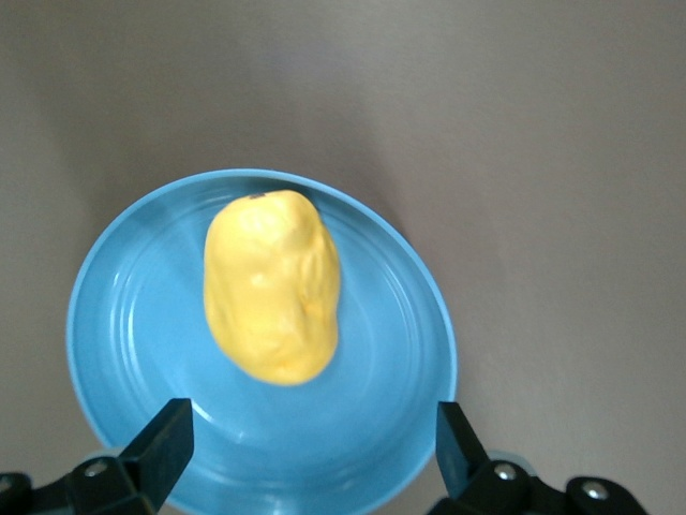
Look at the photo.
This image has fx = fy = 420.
Operator: Out of the surface at x=457, y=284 and the yellow-orange potato at x=274, y=285, which one is the farther away? Reply in plain English.
Robot: That would be the surface at x=457, y=284.
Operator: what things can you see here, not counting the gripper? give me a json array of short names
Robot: ["blue plate", "lumpy yellow object", "grey surface"]
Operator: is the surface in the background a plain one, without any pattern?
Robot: yes, it's plain
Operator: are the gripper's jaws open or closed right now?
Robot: the gripper's jaws are open, with a wide gap between them.
